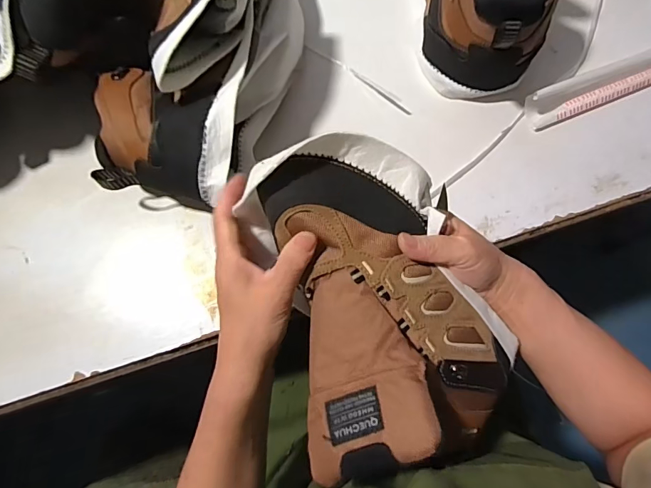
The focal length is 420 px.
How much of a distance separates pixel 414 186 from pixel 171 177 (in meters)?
0.21

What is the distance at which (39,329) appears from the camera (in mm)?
454

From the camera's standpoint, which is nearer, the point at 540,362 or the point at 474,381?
the point at 474,381

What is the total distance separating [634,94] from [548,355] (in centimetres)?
34.7

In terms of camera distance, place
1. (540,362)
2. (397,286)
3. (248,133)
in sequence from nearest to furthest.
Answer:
(397,286)
(540,362)
(248,133)

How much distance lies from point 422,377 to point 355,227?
0.12m

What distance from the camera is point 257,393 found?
1.065 feet

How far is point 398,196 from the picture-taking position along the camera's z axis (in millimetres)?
315

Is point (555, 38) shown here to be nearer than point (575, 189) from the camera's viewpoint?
No

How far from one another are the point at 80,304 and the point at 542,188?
50.3 centimetres

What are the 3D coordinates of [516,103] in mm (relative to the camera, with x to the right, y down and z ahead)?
(221, -160, 475)

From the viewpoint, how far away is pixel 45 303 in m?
0.45

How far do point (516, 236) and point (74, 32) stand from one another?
45.2 centimetres

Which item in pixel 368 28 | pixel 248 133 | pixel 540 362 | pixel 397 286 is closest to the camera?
pixel 397 286

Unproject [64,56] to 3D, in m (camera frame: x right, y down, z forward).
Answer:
(-0.216, -0.156, 0.401)

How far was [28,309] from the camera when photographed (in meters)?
0.46

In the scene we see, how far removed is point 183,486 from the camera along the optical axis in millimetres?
333

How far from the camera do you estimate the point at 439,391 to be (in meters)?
0.29

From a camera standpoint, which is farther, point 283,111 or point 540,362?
point 283,111

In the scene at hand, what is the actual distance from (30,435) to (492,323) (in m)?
1.28

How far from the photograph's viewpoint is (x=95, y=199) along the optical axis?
46.1 cm

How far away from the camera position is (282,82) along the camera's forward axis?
456 millimetres

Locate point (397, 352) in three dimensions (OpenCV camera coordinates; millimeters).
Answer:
(51, 74, 281)
